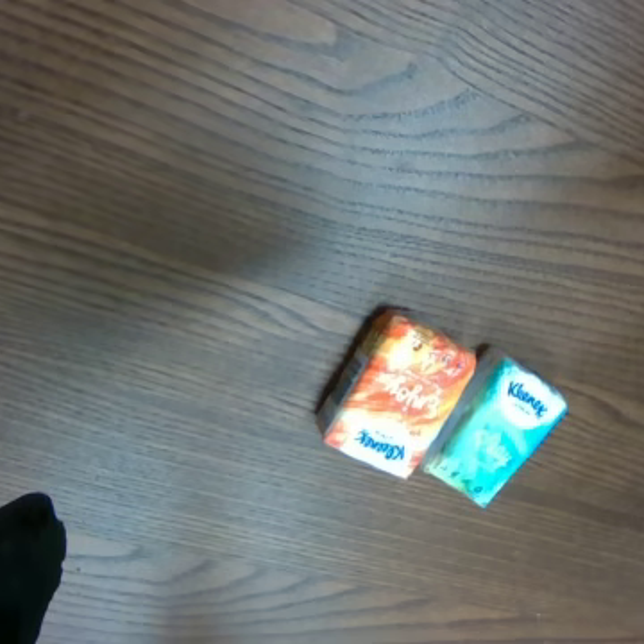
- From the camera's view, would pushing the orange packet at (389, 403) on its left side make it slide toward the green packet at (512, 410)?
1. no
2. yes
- 2
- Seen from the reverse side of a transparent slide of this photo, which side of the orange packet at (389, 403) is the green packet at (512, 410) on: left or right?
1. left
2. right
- 1
